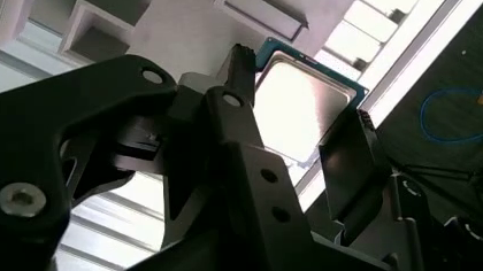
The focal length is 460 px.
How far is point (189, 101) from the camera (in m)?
0.12
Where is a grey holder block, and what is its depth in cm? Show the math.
Pixel: (237, 1)
Edge pixels: (253, 28), (268, 3)
Apparent size = √((268 − 253)² + (28 − 3)²) = 29 px
Actual size ≈ 1.8 cm
Depth = focal length × actual size ÷ apparent size = 460 × 1.8 ÷ 29 = 28.6 cm
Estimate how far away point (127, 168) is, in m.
0.11
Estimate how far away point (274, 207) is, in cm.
8.1
